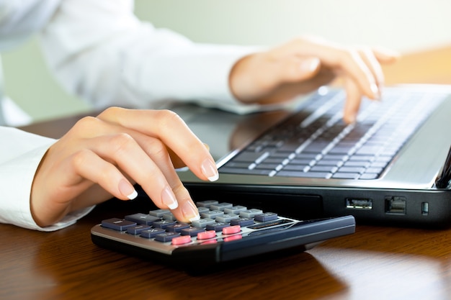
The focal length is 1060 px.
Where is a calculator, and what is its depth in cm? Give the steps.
Pixel: (214, 234)
Opposite edges: (93, 239), (354, 228)
Apparent span = √((354 - 93)² + (239 - 228)²) = 261 px
Actual span ≈ 16.6 cm
Distance from the camera = focal length · actual span / apparent span = 1060 · 16.6 / 261 = 67.4 cm
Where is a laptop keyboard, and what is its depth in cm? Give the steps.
Pixel: (336, 139)
Opposite edges: (219, 170), (444, 96)
Apparent span = √((444 - 219)² + (170 - 96)²) = 237 px
Actual span ≈ 20.4 cm
Distance from the camera = focal length · actual span / apparent span = 1060 · 20.4 / 237 = 91.2 cm
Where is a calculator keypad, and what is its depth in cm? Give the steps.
Pixel: (200, 229)
Opposite edges: (102, 226), (292, 220)
Apparent span = √((292 - 102)² + (226 - 220)²) = 190 px
Actual span ≈ 12.5 cm
Distance from the camera = focal length · actual span / apparent span = 1060 · 12.5 / 190 = 69.7 cm
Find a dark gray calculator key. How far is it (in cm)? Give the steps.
Pixel: (142, 219)
Opposite edges: (124, 217), (160, 219)
Apparent span = √((160 - 124)² + (219 - 217)²) = 36 px
Actual span ≈ 2.4 cm
Distance from the camera = focal length · actual span / apparent span = 1060 · 2.4 / 36 = 70.7 cm
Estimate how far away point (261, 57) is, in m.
1.14
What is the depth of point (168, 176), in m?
0.73
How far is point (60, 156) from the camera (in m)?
0.76
